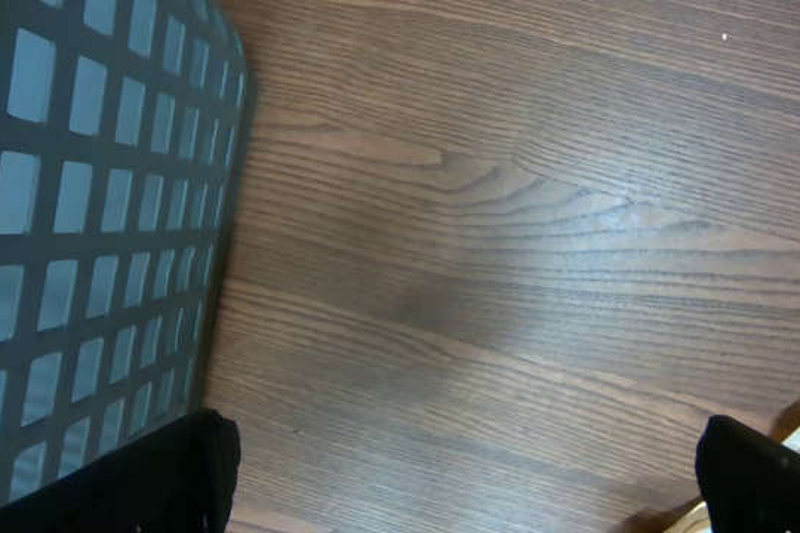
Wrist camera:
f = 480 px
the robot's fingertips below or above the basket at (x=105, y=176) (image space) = below
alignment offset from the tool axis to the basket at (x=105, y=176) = left 14.2 centimeters / up 2.1 centimeters
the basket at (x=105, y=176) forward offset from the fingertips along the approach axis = 11.7 centimeters
